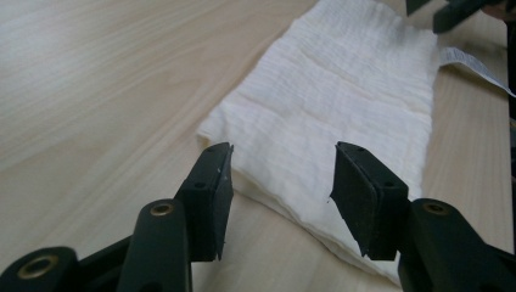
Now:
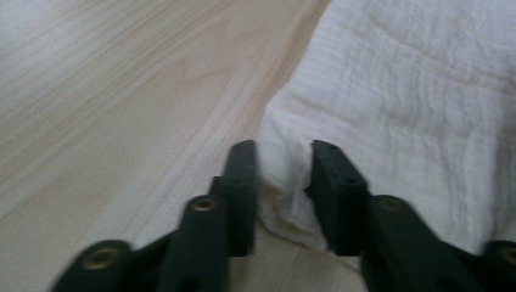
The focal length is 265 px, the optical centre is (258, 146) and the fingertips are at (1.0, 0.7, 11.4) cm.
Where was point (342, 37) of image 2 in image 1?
[279, 61]
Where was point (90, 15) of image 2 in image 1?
[105, 39]
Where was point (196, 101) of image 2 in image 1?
[173, 98]
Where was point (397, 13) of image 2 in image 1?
[324, 50]
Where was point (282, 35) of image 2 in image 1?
[242, 61]
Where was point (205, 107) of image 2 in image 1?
[178, 102]
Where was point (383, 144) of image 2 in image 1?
[300, 130]
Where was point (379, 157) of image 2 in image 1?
[296, 138]
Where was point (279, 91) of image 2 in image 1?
[230, 92]
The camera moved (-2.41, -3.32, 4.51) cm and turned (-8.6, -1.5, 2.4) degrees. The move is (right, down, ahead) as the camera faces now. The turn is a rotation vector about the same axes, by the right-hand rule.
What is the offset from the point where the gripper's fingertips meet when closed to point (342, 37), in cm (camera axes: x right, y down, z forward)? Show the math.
In image 1: (279, 61)
Lens distortion: small
With the camera's turn undone = (279, 61) rotated by (8.6, 1.5, -2.4) degrees = (283, 13)
Disparity in x = 283 - 342 = -59 px
Pixels from centre = 283 - 258 = 25 px
Depth = (focal length * move right - pixels from centre * move ahead) / disparity = (265 * (-2.41) - 25 * 4.51) / (-59) = (-638.65 - 112.75) / (-59) = -751.4 / (-59) = 12.7 cm
Right of the camera = (x - centre x) * depth / focal length = (342 - 258) * 12.7 / 265 = 4.0 cm
Down from the camera = (y - centre y) * depth / focal length = (37 - 146) * 12.7 / 265 = -5.2 cm
Offset = (right, down, depth) - fingertips = (4.0, -5.2, 12.7) - (1.0, 0.7, 11.4) = (3.0, -5.9, 1.3) cm
Between the fingers? no
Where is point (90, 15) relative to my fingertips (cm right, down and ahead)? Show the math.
In image 1: (105, 39)
Lens distortion: small
With the camera's turn undone = (105, 39) rotated by (8.6, 1.5, -2.4) degrees = (98, -1)
Disparity in y = -1 - 15 = -16 px
Pixels from centre = -1 - 146 = -147 px
Depth = (focal length * move down - pixels from centre * move ahead) / disparity = (265 * (-3.32) - (-147) * 4.51) / (-16) = (-879.8 - (-662.97)) / (-16) = -216.83 / (-16) = 13.6 cm
Right of the camera = (x - centre x) * depth / focal length = (90 - 258) * 13.6 / 265 = -8.6 cm
Down from the camera = (y - centre y) * depth / focal length = (15 - 146) * 13.6 / 265 = -6.7 cm
Offset = (right, down, depth) - fingertips = (-8.6, -6.7, 13.6) - (1.0, 0.7, 11.4) = (-9.6, -7.4, 2.2) cm
Between the fingers? no
